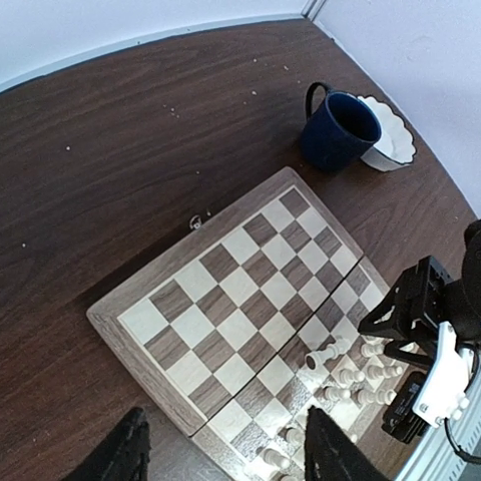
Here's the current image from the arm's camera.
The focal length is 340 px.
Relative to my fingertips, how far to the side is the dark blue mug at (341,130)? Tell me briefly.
Maybe 13.5cm right.
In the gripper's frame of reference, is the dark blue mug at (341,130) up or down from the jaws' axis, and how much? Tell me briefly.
You'd move 6.4cm up.
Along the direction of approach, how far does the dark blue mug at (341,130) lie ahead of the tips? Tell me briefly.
I'd say 33.8cm.
